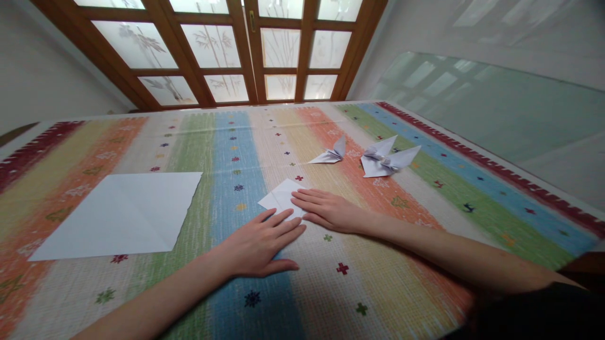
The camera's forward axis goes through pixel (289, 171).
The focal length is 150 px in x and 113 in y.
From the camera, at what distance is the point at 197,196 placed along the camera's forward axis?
1.057ft

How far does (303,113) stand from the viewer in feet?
2.013

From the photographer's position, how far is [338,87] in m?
1.937

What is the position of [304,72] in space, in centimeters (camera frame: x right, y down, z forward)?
(16.3, -146.5, 164.0)

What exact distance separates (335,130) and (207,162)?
1.471ft

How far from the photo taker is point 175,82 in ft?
5.042

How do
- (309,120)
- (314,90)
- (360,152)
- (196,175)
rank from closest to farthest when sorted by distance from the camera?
(196,175)
(360,152)
(309,120)
(314,90)

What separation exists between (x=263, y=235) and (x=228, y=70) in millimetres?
2086

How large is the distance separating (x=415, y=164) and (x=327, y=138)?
27.8 centimetres

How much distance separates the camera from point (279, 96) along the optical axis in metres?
1.892

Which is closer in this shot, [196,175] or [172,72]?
[196,175]

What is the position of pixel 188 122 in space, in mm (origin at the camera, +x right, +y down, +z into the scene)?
(-362, -229, 525)

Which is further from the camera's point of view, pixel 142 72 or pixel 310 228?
pixel 142 72

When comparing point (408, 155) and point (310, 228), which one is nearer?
point (310, 228)

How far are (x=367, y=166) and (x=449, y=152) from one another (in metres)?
0.330

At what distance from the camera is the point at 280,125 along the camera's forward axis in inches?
21.09

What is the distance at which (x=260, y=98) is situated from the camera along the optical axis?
1867 millimetres

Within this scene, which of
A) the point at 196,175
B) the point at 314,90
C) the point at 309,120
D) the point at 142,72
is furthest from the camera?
the point at 314,90

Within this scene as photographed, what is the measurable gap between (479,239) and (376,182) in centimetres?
22.5

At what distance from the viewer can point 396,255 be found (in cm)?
26.2

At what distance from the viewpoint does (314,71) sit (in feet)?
5.484

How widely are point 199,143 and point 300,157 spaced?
0.308m

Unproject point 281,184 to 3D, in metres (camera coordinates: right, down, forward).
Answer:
(-0.020, 0.044, 0.351)
